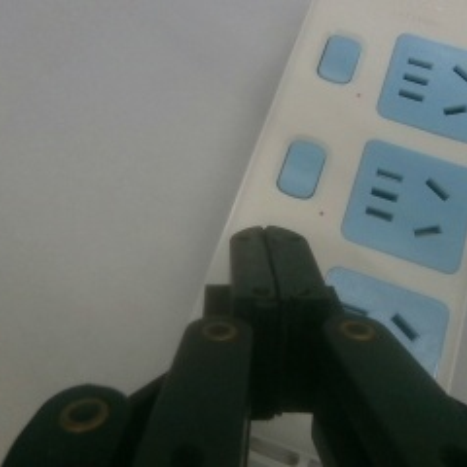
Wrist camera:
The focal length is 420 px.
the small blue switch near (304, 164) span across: 11mm
